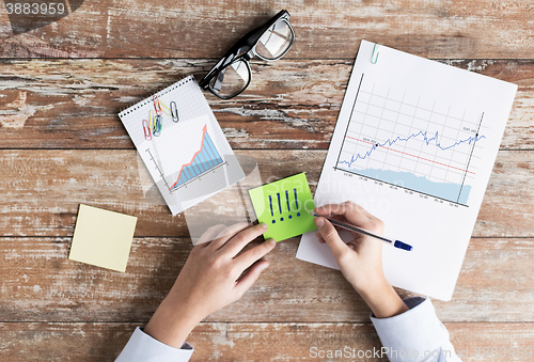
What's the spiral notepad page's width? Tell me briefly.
0.107 meters or so.

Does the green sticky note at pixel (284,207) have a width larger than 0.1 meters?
no

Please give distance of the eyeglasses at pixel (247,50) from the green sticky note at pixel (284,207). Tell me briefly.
Somewhere around 0.205 meters.

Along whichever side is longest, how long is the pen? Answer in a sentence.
My estimate is 0.137 meters.

